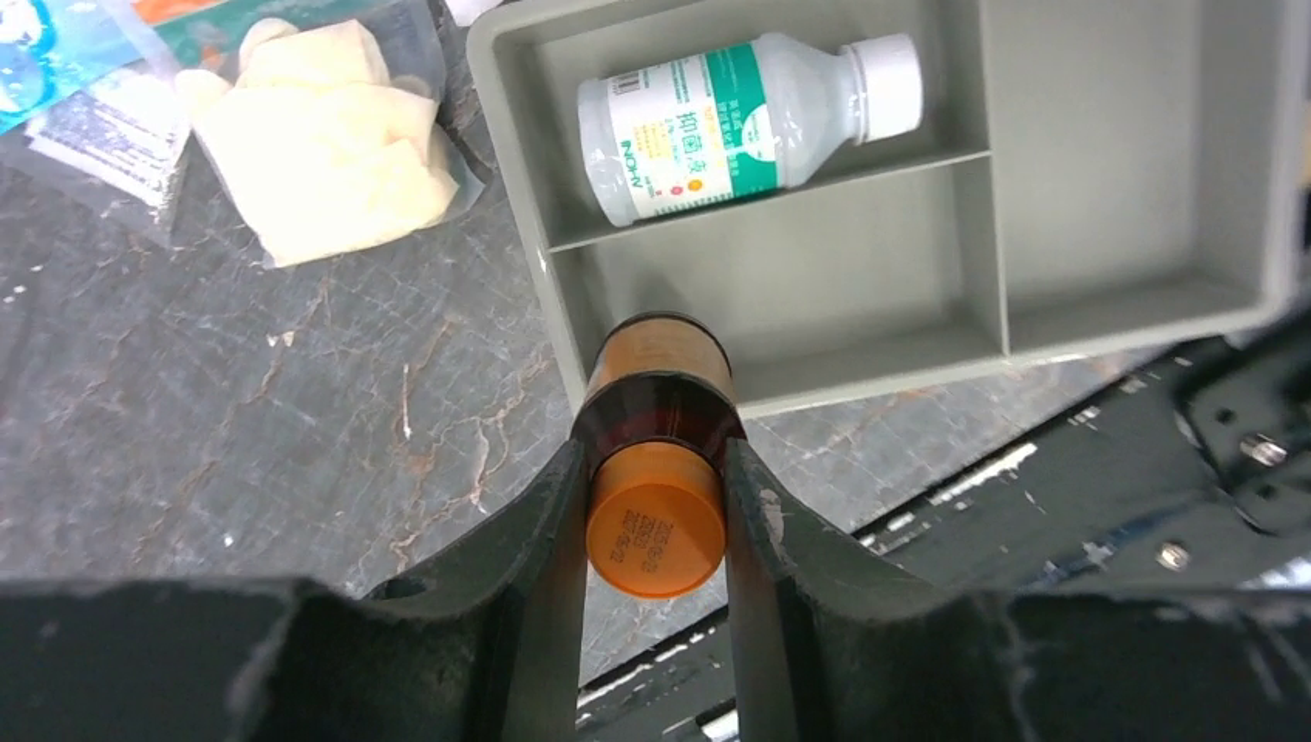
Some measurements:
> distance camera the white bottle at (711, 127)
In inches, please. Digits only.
7.5
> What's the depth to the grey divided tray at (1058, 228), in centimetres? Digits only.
23.8
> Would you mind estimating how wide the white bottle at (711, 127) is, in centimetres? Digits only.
4.2
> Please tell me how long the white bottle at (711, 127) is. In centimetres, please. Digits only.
9.9
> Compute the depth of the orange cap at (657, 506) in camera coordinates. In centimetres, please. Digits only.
13.0
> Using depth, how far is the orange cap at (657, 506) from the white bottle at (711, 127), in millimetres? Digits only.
114
